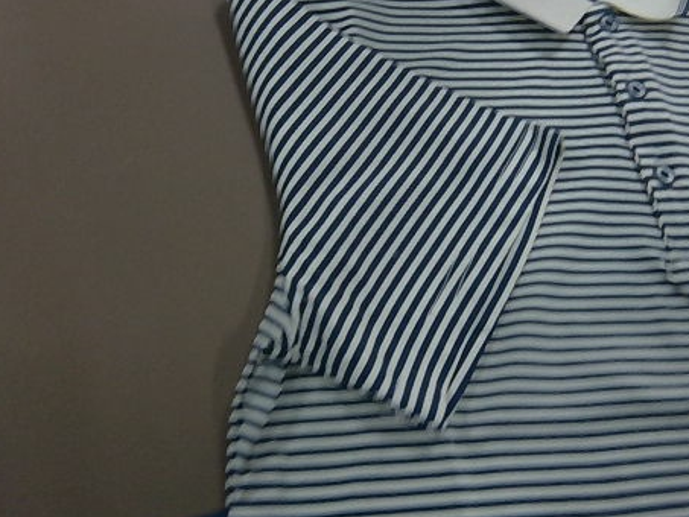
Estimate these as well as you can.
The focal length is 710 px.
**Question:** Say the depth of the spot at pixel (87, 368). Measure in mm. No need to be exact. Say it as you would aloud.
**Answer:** two hundred eighty-five millimetres

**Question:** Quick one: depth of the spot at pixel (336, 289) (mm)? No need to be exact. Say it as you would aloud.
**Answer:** three hundred one millimetres

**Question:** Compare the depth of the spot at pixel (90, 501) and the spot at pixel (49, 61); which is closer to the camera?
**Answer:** the spot at pixel (90, 501)

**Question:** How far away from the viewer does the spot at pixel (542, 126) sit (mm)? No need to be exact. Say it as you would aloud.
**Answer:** three hundred forty-nine millimetres

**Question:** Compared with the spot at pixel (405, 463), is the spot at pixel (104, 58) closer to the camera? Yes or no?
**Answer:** no

